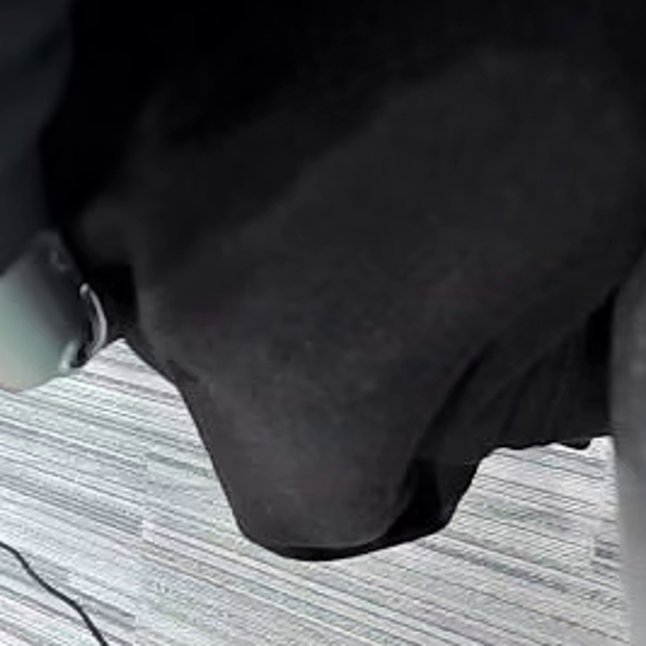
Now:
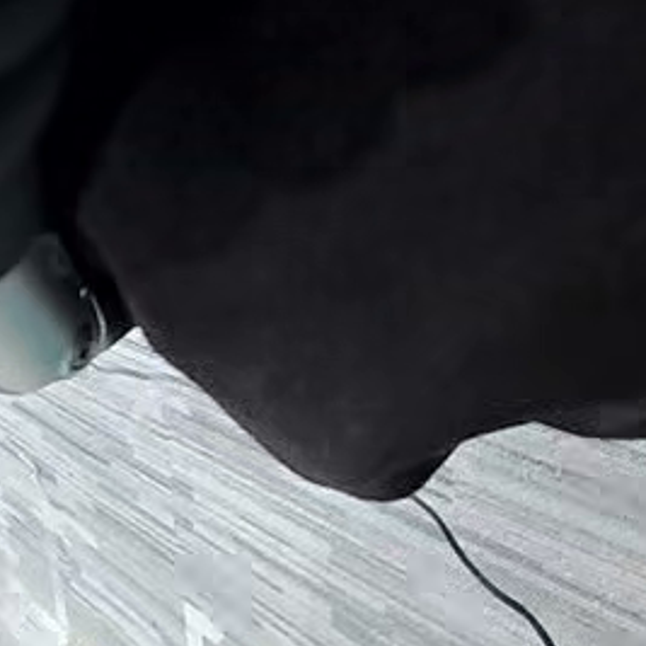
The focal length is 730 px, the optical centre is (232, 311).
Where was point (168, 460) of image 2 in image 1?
out of view
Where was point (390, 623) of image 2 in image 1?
out of view
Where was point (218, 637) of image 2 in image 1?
out of view
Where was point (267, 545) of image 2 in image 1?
out of view
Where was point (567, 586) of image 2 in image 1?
out of view
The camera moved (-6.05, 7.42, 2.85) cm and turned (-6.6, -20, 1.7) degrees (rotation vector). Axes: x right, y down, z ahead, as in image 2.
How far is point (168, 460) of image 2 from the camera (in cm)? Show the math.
In image 1: out of view, so can't triangulate
Depth ≈ 135.7 cm
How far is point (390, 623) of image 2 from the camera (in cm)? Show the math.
In image 1: out of view, so can't triangulate
Depth ≈ 101.2 cm
